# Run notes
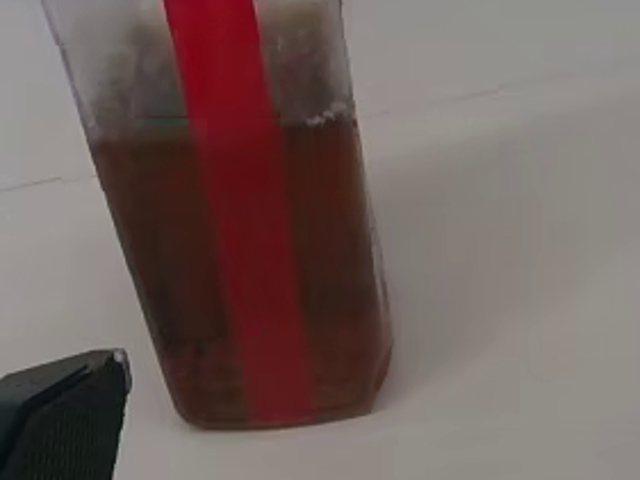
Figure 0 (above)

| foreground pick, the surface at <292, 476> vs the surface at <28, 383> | surface at <28, 383> |
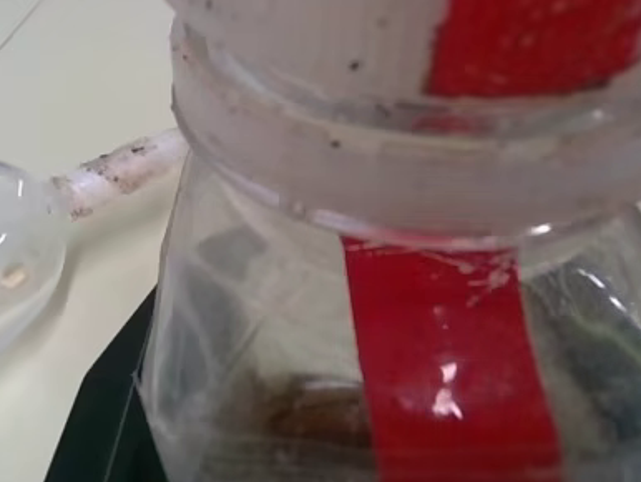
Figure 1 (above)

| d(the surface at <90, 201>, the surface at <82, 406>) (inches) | 6 |
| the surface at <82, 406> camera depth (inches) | 3 |
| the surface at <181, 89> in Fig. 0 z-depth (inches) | 6 |
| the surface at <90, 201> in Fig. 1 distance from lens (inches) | 9 |
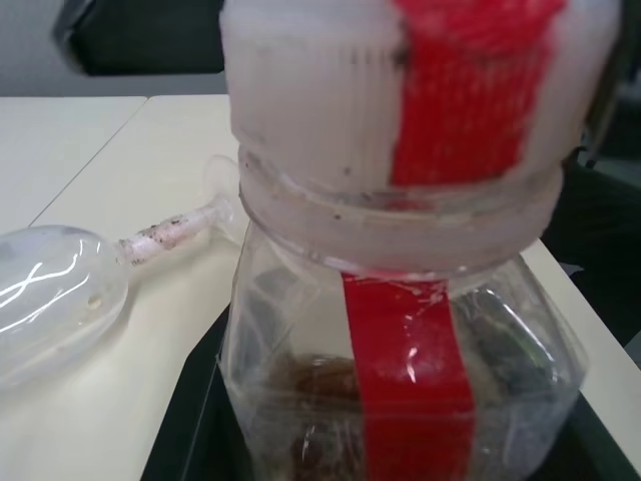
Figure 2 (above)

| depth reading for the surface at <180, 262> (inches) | 10 |
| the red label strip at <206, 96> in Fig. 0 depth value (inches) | 6 |
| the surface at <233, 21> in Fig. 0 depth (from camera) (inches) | 6 |
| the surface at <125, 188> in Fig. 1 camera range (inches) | 9 |
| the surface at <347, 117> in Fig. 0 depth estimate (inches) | 6 |
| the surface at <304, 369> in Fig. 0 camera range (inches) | 7 |
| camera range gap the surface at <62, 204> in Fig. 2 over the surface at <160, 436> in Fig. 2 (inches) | 10 |
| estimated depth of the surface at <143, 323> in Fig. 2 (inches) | 9 |
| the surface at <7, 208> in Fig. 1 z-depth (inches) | 8 |
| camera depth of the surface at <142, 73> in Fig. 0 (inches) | 6 |
